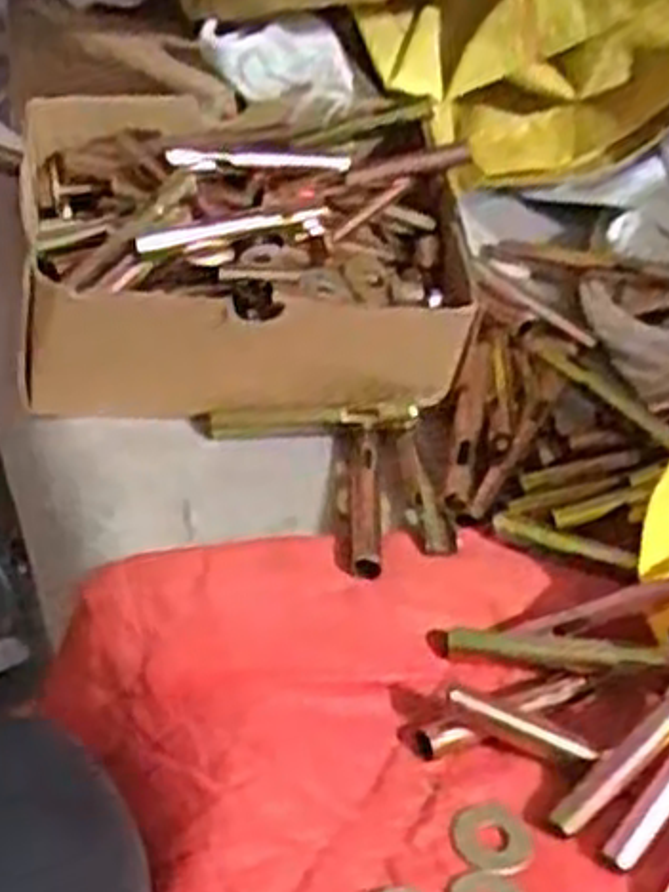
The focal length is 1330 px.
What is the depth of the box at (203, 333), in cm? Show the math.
Opposite edges: (23, 307), (473, 307)
True size ≈ 20.3 cm
Size in pixels = 473 - 23 = 450 px
Depth = focal length * true size / size in pixels = 1330 * 20.3 / 450 = 60.0 cm
